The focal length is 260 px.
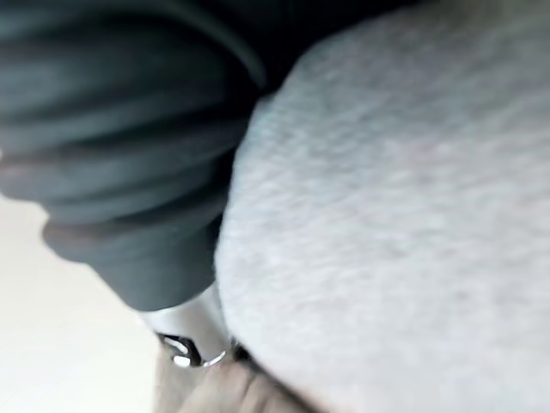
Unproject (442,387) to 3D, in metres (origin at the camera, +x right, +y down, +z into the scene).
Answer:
(0.050, 0.049, 0.074)

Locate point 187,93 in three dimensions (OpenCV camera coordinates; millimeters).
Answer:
(-24, -38, 79)

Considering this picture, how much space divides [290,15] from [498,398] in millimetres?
114

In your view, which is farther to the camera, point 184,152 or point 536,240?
point 184,152

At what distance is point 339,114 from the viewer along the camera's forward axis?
2.85 inches

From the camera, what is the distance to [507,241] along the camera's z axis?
6.9 centimetres

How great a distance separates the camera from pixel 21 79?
67mm

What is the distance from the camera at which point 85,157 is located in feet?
0.27

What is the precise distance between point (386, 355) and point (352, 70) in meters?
0.08

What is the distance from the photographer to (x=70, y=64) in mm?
66

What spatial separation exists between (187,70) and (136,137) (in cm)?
2.6

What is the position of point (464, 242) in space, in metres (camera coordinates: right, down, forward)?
(0.058, 0.007, 0.076)

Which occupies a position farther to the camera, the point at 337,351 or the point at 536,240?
the point at 337,351

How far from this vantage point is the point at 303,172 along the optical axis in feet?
0.27

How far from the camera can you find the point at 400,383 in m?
0.08

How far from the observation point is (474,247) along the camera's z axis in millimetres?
74

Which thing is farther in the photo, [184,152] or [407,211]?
[184,152]

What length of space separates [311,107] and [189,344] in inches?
5.11

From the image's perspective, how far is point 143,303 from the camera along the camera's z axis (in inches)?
4.69

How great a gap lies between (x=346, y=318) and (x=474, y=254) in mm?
42
